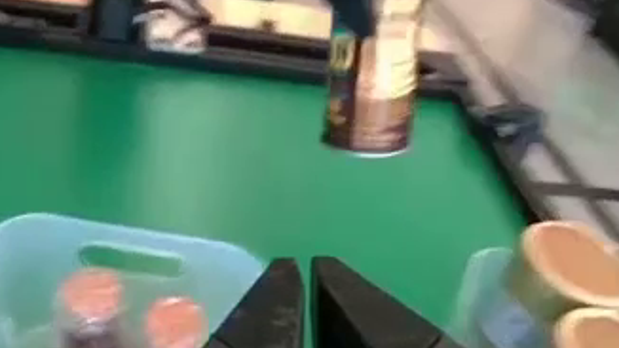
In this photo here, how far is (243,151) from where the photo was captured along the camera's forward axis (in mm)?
526

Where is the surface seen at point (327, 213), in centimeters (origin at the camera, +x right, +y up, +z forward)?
(1.2, -3.1, 49.2)

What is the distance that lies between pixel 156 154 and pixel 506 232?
29.5 centimetres

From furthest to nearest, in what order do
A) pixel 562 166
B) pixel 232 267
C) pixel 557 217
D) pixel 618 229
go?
pixel 562 166, pixel 618 229, pixel 557 217, pixel 232 267

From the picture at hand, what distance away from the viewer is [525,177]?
577mm

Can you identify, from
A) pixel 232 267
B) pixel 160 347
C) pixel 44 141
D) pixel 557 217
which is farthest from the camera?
pixel 557 217

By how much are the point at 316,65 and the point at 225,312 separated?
373 millimetres

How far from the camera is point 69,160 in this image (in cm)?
45.9

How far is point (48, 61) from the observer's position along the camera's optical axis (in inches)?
21.87

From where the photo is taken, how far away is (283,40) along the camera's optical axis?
671 mm

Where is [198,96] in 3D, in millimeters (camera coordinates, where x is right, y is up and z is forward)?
(-106, 73, 575)

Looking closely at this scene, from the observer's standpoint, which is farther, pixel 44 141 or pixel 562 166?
pixel 562 166

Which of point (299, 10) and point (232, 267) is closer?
point (232, 267)

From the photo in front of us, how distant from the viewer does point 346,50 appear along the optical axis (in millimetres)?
330

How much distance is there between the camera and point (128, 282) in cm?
32.0

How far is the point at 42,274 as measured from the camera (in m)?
0.314

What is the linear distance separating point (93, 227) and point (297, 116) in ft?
1.024

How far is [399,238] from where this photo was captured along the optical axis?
0.490m

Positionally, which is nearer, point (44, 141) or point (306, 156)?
point (44, 141)

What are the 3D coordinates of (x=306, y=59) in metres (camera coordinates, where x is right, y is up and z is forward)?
(-0.005, 0.122, 0.671)

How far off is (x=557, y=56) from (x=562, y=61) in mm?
60

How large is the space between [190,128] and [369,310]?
46.6 centimetres

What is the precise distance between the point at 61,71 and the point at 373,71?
345 mm
